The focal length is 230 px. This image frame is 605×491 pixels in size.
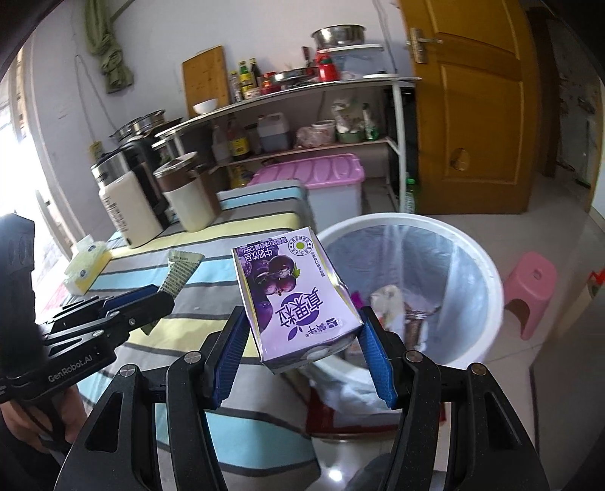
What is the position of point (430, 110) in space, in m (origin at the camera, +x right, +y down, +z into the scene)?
(0.586, -0.651, 0.784)

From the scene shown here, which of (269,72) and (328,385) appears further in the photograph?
(269,72)

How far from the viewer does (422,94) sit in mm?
746

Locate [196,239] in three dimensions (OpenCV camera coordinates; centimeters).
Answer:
(-18.7, -2.6, 38.7)

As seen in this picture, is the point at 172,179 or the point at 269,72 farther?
the point at 269,72

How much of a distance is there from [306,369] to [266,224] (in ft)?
0.771

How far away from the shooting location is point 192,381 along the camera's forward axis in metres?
0.064

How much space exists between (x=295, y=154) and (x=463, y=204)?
98.0cm

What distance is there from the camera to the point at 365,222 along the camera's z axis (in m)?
0.318

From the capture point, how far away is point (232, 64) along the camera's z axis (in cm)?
98.1

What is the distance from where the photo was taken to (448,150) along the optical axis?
2.875 ft

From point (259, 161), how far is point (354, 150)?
558 mm

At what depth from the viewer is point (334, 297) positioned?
11.4cm

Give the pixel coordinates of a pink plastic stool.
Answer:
(529, 295)

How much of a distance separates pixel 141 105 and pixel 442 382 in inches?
78.06

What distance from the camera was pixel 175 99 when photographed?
1.128 meters

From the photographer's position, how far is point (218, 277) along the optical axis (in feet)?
0.963

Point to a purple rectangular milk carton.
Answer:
(295, 302)

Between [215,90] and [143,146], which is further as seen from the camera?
[215,90]
